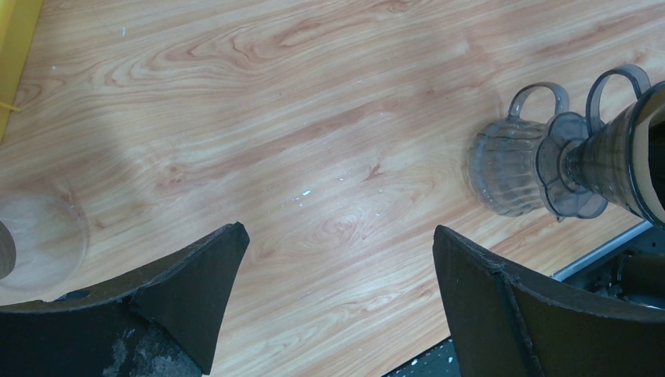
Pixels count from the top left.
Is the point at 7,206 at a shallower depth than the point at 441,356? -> Yes
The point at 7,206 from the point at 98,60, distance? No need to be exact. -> 0.14 metres
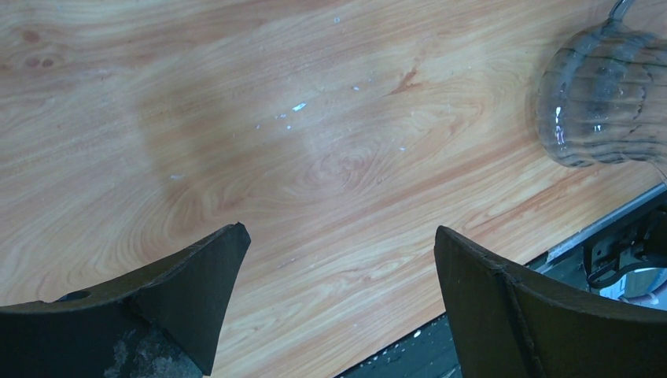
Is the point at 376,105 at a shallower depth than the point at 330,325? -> Yes
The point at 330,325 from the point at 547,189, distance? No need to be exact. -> 0.23 metres
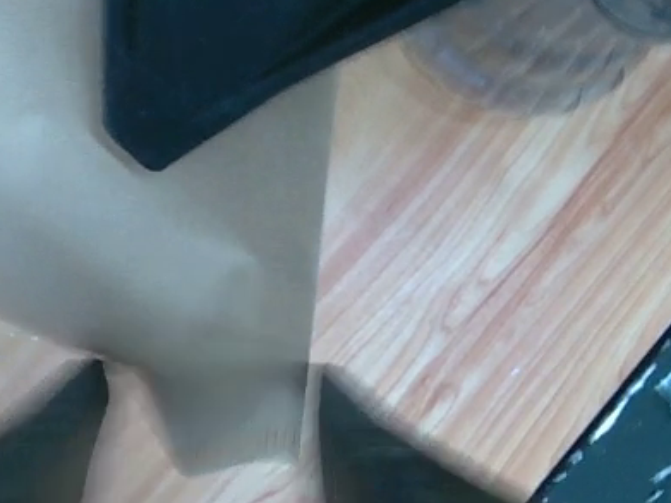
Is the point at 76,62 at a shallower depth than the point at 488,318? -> Yes
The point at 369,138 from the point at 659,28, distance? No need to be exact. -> 0.11 metres
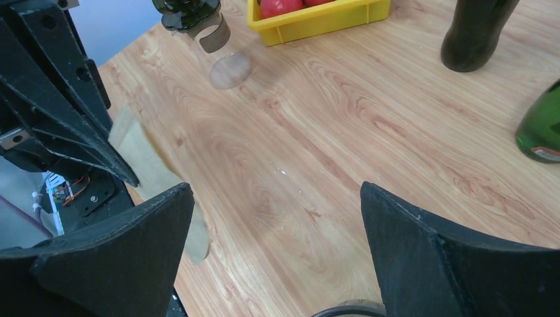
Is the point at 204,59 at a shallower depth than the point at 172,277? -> No
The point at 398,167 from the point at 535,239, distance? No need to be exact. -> 0.15 metres
